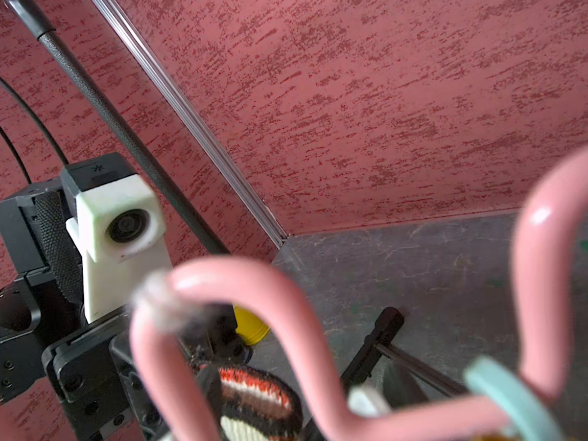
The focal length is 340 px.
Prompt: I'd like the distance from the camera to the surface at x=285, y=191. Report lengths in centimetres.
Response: Around 95.2 centimetres.

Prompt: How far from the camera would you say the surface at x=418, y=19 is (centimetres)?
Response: Around 49.5 centimetres.

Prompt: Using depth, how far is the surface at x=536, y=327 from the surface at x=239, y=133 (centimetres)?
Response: Around 87.4 centimetres.

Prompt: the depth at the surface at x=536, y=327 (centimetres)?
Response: Around 6.4 centimetres.

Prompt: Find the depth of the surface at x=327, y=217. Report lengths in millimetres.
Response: Around 936 millimetres.

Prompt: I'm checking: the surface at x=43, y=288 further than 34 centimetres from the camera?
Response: No.

